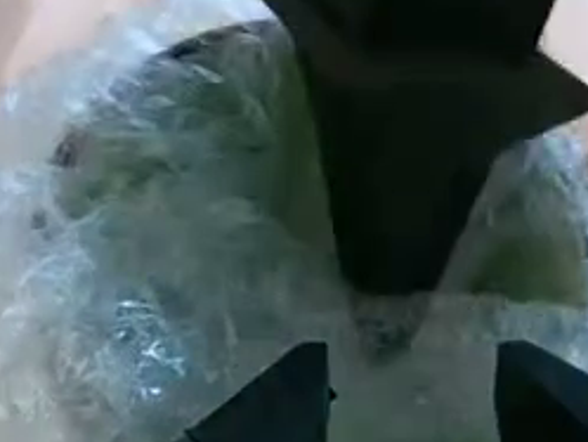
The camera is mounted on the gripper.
1. camera to the spot at x=376, y=325 distance pls
0.134 m
2. Distance from the spot at x=315, y=299 to the spot at x=376, y=325?
0.012 m
3. How far away does the spot at x=388, y=81 sit from the point where this was shot?
0.094 m
4. Relative to the camera, is the spot at x=530, y=83 nearer than the spot at x=258, y=440?
no
5. distance from camera to the spot at x=518, y=282?
0.137 m
6. depth of the spot at x=480, y=180
0.118 m
7. Give me the direct distance from the spot at x=258, y=440 to the spot at x=480, y=180.
0.061 m
